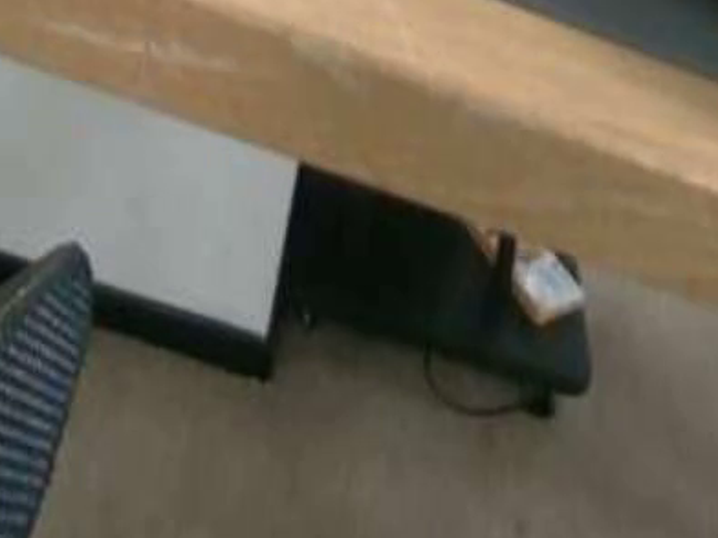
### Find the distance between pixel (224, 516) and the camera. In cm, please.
The depth of pixel (224, 516) is 98.2 cm.

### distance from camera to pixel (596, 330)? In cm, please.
From where the picture was taken, pixel (596, 330) is about 134.4 cm away.

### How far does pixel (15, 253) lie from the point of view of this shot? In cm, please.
In this image, the depth of pixel (15, 253) is roughly 105.8 cm.

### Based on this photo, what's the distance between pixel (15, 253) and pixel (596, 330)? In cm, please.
The distance from pixel (15, 253) to pixel (596, 330) is 81.5 cm.

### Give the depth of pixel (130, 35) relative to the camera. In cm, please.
From the lens, pixel (130, 35) is about 16.5 cm away.

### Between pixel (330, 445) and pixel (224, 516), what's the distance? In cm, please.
From pixel (330, 445) to pixel (224, 516) it is 15.3 cm.

